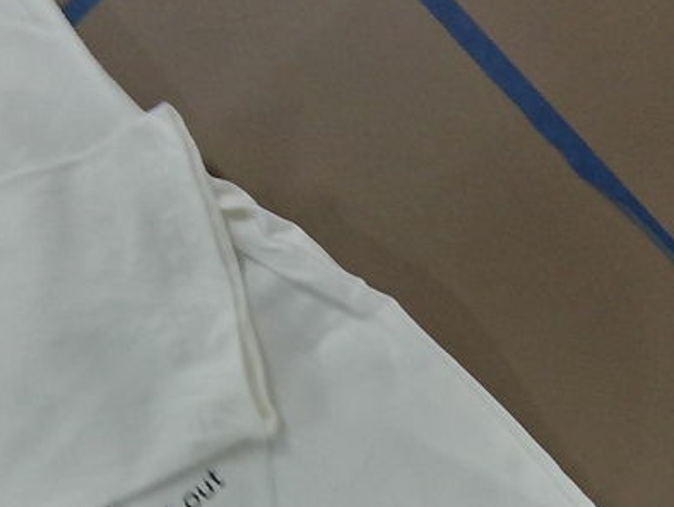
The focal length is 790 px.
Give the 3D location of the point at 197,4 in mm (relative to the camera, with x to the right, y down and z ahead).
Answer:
(-56, -101, 332)

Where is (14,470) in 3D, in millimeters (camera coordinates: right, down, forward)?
(-134, 90, 327)

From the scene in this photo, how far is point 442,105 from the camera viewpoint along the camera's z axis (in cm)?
30.9

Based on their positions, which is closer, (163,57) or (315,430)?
(315,430)

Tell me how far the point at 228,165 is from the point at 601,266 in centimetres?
15.1

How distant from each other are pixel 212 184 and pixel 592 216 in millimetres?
147

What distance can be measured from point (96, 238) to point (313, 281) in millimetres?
89

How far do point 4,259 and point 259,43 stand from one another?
0.137 meters

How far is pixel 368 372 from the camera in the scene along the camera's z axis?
0.303 metres

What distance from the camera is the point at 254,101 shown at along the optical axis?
324 mm

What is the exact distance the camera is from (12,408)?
0.327 meters

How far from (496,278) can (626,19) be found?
0.352 feet

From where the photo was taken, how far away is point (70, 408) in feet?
1.065

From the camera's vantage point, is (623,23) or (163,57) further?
(163,57)

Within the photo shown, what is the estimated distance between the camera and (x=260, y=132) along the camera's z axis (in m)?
0.322

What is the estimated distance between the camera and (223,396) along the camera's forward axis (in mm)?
308

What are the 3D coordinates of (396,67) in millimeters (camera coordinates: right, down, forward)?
(23, -72, 314)

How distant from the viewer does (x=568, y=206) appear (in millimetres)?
297

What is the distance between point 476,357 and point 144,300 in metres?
0.132

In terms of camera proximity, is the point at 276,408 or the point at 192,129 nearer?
the point at 276,408

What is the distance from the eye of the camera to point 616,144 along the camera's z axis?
0.295 metres
